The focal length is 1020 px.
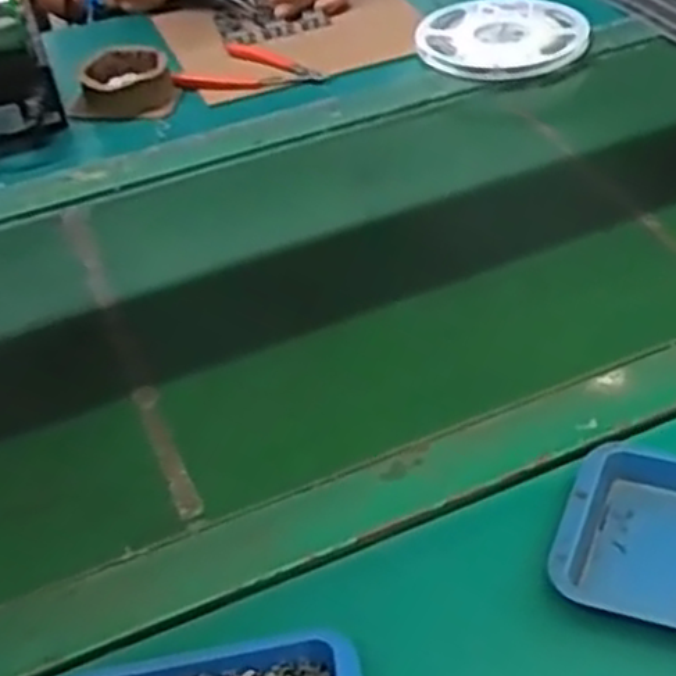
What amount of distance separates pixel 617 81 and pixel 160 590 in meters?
0.691

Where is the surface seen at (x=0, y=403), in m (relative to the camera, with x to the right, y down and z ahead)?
(-0.224, 0.044, 0.715)

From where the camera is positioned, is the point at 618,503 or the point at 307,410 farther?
the point at 307,410

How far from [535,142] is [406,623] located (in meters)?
0.556

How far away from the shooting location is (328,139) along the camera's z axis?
950 mm

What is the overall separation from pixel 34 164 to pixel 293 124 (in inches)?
9.48

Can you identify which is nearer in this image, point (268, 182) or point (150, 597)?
point (150, 597)

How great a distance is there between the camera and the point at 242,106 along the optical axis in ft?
3.380

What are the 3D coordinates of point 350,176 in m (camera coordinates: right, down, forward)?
(0.013, -0.146, 0.937)

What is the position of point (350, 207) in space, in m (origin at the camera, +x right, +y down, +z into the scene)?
(0.012, -0.118, 0.933)

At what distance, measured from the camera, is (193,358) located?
77.6 cm

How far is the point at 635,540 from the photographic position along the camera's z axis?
22.39 inches

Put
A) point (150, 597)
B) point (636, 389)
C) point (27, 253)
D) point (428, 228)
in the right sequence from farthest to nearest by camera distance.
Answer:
1. point (27, 253)
2. point (428, 228)
3. point (636, 389)
4. point (150, 597)

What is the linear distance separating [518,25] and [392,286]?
0.401 m

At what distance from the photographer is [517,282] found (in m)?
0.743

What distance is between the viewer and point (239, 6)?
116.0 cm

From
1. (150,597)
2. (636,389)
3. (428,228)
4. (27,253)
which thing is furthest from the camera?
(27,253)

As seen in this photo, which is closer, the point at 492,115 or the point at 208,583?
the point at 208,583

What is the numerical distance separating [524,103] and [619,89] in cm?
10.1

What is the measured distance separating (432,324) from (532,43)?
0.462 m

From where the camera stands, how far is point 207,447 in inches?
27.72

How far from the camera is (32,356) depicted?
0.722 m

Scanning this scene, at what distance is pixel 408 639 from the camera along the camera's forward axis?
1.738 ft
